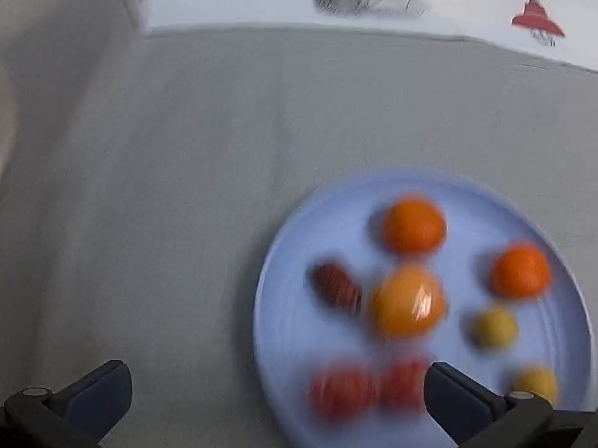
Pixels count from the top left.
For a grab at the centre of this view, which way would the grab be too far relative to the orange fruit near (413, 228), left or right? left
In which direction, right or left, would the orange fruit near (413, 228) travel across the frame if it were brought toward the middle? left
